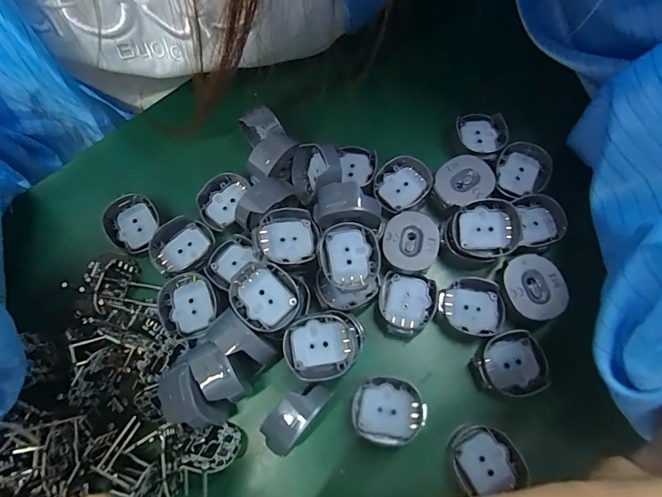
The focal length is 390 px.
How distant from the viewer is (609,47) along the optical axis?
0.151 meters

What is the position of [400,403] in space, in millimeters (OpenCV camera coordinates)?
(28, 62, 156)

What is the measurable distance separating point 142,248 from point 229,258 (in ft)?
0.140

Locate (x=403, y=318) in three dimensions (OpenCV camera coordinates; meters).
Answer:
(0.032, 0.030, 0.168)

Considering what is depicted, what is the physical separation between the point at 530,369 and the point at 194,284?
15.0cm

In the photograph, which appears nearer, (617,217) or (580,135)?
(617,217)

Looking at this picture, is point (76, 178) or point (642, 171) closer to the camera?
point (642, 171)

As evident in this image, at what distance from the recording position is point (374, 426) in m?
0.152

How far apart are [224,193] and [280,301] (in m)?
0.066

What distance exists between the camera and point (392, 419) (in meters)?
0.153

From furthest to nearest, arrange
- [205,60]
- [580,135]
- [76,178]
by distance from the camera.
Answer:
[76,178] > [205,60] > [580,135]

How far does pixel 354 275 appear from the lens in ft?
0.547

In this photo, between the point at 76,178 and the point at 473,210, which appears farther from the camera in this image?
the point at 76,178

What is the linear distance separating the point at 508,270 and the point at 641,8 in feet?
0.342

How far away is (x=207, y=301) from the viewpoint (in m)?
0.179

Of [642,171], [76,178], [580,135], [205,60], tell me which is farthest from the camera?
[76,178]

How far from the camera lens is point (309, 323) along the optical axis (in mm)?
157

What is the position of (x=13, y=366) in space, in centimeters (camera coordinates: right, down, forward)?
(-11.0, 4.1, 14.2)

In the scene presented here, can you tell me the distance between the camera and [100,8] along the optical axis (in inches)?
6.93

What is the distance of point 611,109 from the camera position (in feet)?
0.450

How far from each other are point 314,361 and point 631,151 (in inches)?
5.53

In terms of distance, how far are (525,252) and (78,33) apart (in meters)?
0.221

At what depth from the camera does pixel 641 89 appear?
0.127 m
